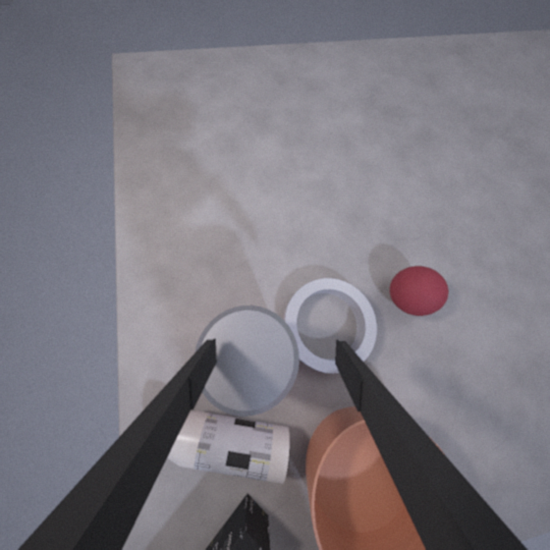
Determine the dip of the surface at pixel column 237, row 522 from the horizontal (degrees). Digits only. 90
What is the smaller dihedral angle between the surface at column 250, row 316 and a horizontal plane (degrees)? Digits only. 0
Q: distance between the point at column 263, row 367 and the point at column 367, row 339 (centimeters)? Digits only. 15.0
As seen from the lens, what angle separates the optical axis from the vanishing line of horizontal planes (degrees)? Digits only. 74
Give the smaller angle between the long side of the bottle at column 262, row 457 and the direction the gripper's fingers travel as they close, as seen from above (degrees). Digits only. 9
